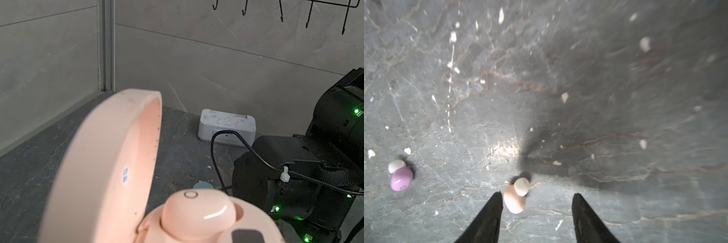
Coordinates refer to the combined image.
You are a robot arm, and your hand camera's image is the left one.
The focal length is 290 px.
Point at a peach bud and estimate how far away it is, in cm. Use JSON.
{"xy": [196, 217], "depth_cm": 7.9}
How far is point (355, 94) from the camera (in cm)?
26.9
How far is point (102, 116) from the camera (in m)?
0.072
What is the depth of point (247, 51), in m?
0.781
